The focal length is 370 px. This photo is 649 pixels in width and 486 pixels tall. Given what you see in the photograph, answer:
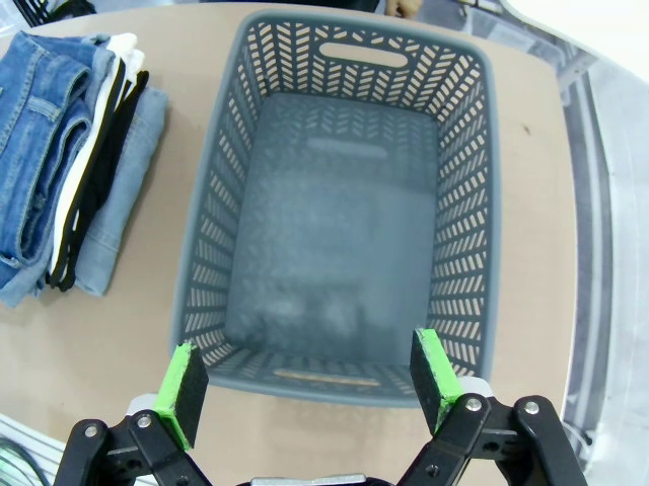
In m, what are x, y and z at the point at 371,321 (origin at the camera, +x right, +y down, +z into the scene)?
(0.047, 0.069, 0.357)

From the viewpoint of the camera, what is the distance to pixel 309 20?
0.911 ft

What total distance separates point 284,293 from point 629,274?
1569mm

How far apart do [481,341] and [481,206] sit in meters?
0.106

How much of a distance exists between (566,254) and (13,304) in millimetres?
619

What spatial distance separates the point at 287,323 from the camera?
352 mm

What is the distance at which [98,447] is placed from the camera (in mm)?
72

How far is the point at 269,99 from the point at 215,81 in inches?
2.95

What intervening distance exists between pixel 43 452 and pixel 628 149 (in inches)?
83.18

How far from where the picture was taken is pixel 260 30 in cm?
28.8

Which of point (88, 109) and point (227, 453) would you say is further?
point (227, 453)

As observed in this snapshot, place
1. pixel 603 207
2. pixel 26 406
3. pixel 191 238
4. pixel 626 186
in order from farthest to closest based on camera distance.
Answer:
pixel 603 207 → pixel 626 186 → pixel 26 406 → pixel 191 238

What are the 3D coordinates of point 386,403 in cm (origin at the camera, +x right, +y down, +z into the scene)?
(4.2, 10.1, 22.8)

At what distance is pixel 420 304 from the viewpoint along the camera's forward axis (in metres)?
0.362

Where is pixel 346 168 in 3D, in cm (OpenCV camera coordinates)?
(2.4, -8.7, 37.9)

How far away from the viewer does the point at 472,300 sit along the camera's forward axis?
0.270m

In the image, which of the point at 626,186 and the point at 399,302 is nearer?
the point at 399,302

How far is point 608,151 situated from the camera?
1.366 metres

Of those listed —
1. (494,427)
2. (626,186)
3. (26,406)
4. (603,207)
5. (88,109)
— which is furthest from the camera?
(603,207)

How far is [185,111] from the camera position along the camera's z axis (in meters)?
0.385

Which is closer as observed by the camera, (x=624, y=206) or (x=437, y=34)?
(x=437, y=34)

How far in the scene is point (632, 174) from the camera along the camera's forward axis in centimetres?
119.9

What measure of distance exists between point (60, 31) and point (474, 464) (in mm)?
838
